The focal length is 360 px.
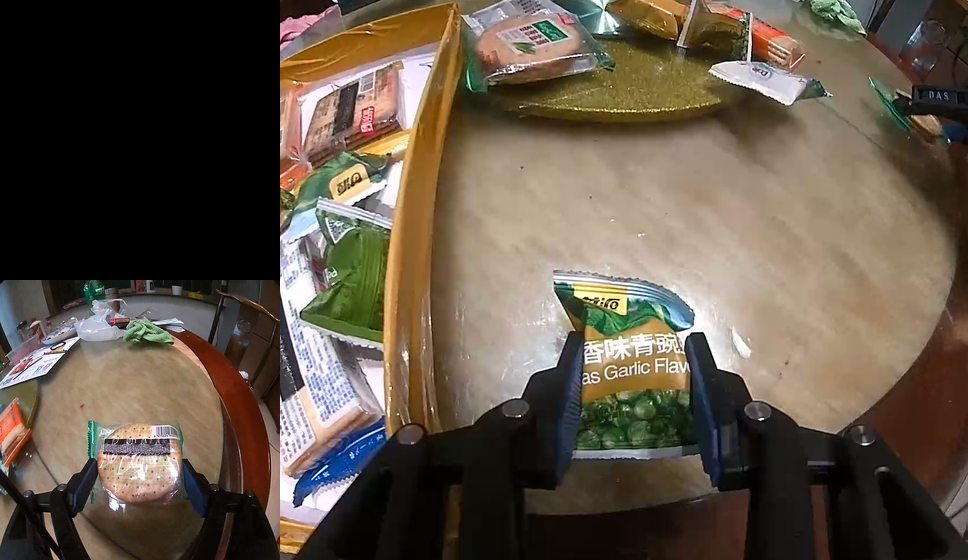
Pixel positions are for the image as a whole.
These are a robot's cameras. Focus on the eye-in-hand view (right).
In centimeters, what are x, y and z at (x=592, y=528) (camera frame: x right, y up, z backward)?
(-1.4, -10.7, -12.6)

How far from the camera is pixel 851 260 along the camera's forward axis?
0.659ft

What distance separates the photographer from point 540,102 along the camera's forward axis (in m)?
0.20

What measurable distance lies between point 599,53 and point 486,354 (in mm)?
200

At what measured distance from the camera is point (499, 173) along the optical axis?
0.20m

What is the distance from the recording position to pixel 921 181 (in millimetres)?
256

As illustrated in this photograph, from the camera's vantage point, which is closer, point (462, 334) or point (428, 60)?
point (462, 334)

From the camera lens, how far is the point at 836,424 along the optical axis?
154 mm

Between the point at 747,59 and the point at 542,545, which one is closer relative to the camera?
the point at 542,545

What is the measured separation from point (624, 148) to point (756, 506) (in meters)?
0.21

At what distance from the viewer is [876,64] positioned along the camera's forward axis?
368 millimetres

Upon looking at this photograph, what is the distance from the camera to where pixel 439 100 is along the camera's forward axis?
14.7 centimetres

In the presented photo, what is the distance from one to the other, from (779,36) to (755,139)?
131mm

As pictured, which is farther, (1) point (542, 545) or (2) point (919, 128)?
(2) point (919, 128)

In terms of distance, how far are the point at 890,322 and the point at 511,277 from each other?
0.760 ft

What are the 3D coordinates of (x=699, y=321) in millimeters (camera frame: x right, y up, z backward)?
(38, -21, -174)

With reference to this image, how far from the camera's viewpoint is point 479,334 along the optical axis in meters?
0.16
